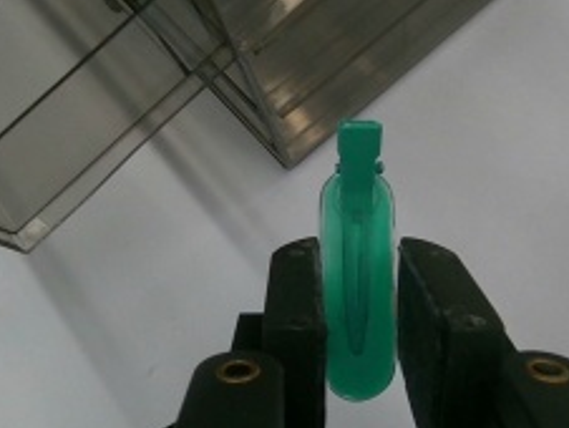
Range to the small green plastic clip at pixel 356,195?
The camera is 9.6 cm from the small green plastic clip at pixel 356,195.
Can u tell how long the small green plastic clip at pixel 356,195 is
I'd guess 4.7 cm.
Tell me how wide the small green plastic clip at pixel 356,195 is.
1.2 cm
